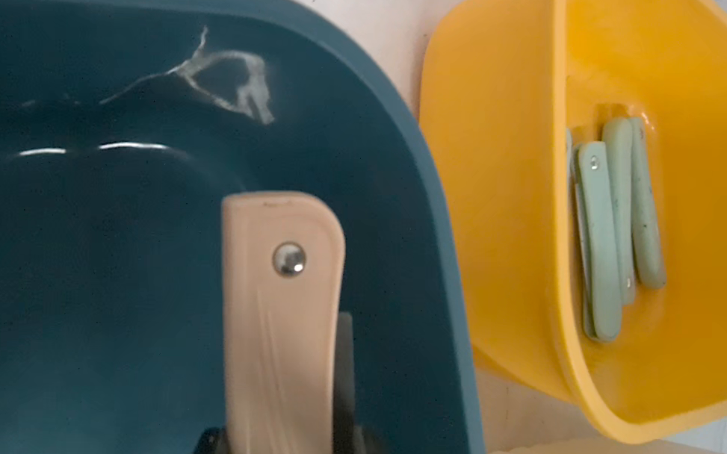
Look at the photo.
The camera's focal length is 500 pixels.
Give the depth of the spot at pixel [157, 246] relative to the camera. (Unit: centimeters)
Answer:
Approximately 13.1 centimeters
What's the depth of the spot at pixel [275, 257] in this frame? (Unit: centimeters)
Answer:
Approximately 8.9 centimeters
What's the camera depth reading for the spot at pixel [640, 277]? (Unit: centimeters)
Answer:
Approximately 32.9 centimeters
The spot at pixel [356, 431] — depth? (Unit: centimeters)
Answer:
Approximately 9.5 centimeters
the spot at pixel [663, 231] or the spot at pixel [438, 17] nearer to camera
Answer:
The spot at pixel [438, 17]
